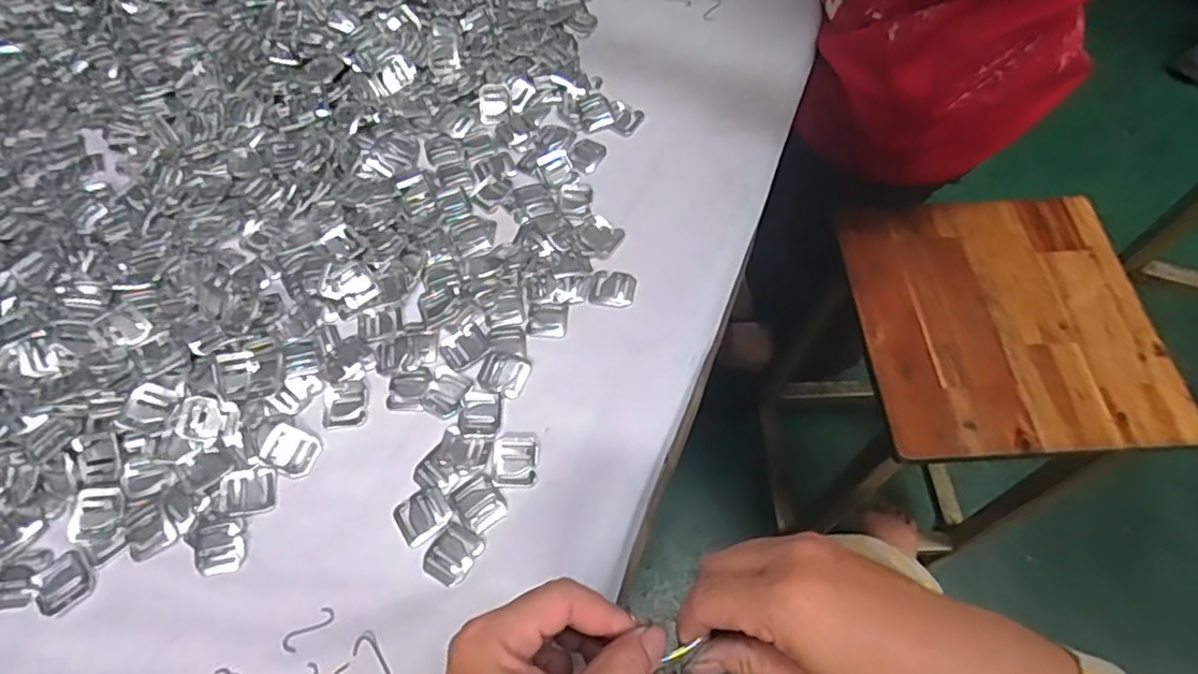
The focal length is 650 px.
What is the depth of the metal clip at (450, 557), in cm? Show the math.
Edges: (469, 529), (435, 580)
Physical span ≈ 3.9 cm
Span in the image = √((469 − 435)² + (580 − 529)²) = 61 px
Depth = focal length × physical span ÷ span in the image = 650 × 3.9 ÷ 61 = 41.6 cm
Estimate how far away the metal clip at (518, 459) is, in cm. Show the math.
Edges: (515, 432), (515, 487)
Physical span ≈ 3.7 cm
Span in the image = 487 − 432 = 55 px
Depth = focal length × physical span ÷ span in the image = 650 × 3.7 ÷ 55 = 43.7 cm
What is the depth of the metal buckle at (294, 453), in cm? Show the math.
Edges: (265, 437), (313, 464)
Physical span ≈ 3.9 cm
Span in the image = √((313 − 265)² + (464 − 437)²) = 55 px
Depth = focal length × physical span ÷ span in the image = 650 × 3.9 ÷ 55 = 46.1 cm
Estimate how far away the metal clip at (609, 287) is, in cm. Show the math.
Edges: (589, 289), (636, 288)
Physical span ≈ 3.7 cm
Span in the image = √((636 − 589)² + (289 − 288)²) = 47 px
Depth = focal length × physical span ÷ span in the image = 650 × 3.7 ÷ 47 = 51.2 cm
